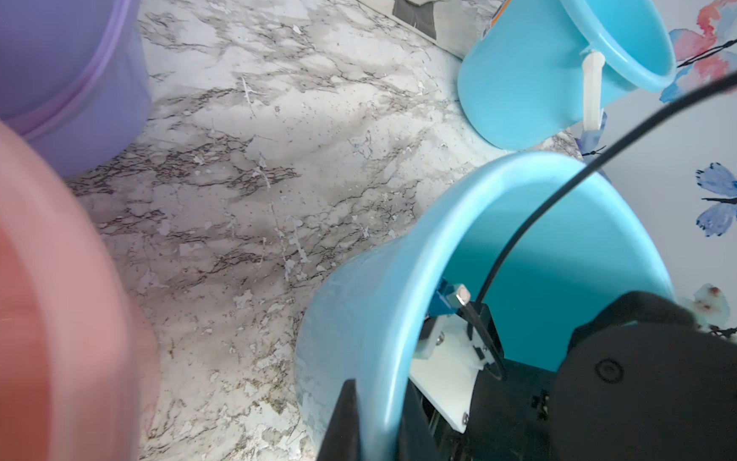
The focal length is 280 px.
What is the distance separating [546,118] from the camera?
1.177 feet

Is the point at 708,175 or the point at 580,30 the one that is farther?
the point at 708,175

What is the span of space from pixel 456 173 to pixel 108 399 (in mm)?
393

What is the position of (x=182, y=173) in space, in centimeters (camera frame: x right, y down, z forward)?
(-16.5, -4.7, 25.4)

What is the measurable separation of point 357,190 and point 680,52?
59.7 cm

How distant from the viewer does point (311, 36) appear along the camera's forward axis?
359 millimetres

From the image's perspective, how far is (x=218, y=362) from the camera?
0.226 meters

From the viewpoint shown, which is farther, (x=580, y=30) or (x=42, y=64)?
(x=580, y=30)

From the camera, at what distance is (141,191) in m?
0.237

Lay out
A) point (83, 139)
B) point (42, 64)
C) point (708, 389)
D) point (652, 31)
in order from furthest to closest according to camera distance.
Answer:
point (652, 31) → point (83, 139) → point (42, 64) → point (708, 389)

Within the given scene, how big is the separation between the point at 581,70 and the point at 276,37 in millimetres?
337

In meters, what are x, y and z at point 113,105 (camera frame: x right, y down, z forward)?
(-0.168, -0.077, 0.189)

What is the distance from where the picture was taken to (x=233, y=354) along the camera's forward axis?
0.232 meters

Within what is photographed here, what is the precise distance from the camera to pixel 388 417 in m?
0.065

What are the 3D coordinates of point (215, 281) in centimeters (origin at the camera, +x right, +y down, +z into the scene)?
(-12.9, 4.0, 24.1)

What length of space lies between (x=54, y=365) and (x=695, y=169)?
0.758 metres

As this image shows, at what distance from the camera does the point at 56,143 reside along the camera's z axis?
17.3 centimetres

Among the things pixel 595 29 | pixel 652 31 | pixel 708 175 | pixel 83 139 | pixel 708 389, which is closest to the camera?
pixel 708 389

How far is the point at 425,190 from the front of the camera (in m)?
0.364

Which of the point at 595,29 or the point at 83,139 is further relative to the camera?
the point at 595,29

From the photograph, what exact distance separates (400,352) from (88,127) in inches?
9.18

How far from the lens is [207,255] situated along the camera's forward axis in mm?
244

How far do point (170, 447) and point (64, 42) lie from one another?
9.27 inches
